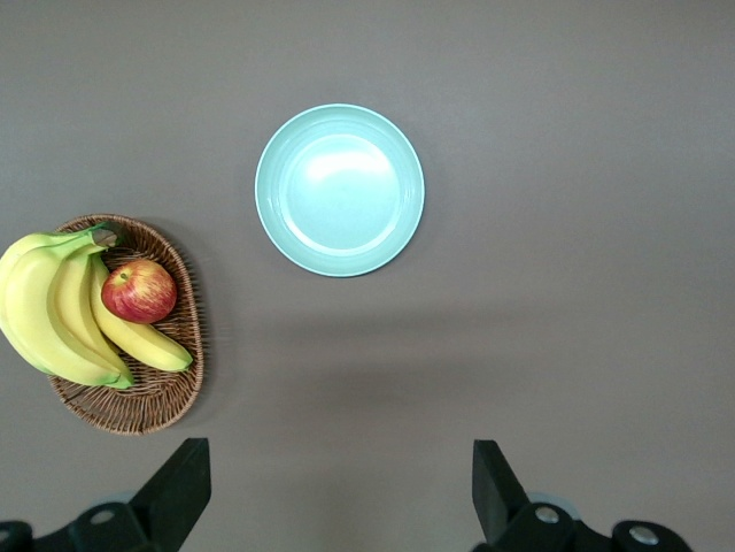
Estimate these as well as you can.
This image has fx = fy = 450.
> How much does the wrist need to advance for the fingertips to be even with the red apple, in meters? No need to be exact.
0.33
> How much does the wrist need to advance for the fingertips to be even with the plate located at [338, 177], in meters? No need to be exact.
0.38
> Work out how much the end effector should move sideways and vertically to point at the plate located at [338, 177]. (Unit: meters) No need to be exact. Count right and up as positive.
-0.03, 0.15
> Must the jaws be moved left so they line up with the red apple? Return a boolean.
True
> In the wrist-mounted camera's picture, how far above or below the tool's aim does the red apple appear, in meters? No need to be exact. Positive means up.
0.02
